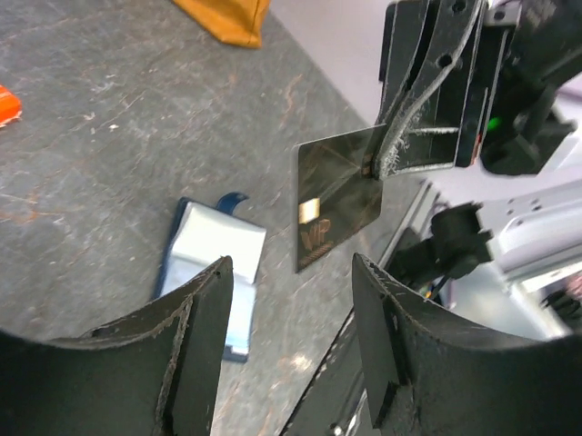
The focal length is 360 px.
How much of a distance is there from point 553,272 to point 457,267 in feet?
1.488

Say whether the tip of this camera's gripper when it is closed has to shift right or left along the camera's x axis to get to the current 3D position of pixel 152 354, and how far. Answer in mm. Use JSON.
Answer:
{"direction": "left", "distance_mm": 24}

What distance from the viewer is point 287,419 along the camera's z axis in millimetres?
350

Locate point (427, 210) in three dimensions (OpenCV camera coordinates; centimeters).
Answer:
(27.4, -1.8, 74.2)

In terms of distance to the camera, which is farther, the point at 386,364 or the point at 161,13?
the point at 161,13

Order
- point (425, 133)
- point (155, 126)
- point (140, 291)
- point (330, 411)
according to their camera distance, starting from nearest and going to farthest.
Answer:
point (425, 133), point (140, 291), point (330, 411), point (155, 126)

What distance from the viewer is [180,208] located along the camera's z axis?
382 millimetres

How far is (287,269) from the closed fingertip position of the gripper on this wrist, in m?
0.296

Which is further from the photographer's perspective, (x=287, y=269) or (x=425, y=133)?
(x=287, y=269)

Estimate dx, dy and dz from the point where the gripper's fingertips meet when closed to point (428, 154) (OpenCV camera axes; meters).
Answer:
(0.088, -0.061, 0.082)

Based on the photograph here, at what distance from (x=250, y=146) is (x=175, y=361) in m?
0.453

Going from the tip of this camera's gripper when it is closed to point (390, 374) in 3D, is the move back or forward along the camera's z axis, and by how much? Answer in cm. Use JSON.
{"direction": "back", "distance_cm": 5.9}

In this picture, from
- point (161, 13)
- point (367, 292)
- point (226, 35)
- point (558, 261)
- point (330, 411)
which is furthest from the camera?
point (558, 261)

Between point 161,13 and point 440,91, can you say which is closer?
point 440,91

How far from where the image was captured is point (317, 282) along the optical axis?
1.512 ft

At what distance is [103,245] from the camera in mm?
323

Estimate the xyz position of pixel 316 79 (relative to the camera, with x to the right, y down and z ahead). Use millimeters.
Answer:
(40, -285, 726)

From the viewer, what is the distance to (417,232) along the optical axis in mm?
669

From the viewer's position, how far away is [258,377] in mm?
353

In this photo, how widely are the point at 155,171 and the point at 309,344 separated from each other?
26.2 centimetres

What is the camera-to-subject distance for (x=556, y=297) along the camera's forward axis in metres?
0.866

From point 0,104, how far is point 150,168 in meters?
0.135

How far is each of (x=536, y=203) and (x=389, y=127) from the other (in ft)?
1.168

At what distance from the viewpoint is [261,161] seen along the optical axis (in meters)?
0.508

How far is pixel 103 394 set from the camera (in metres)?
0.054

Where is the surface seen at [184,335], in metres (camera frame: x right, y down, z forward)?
(-0.026, 0.027, 0.083)

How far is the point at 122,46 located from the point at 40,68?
0.114 metres
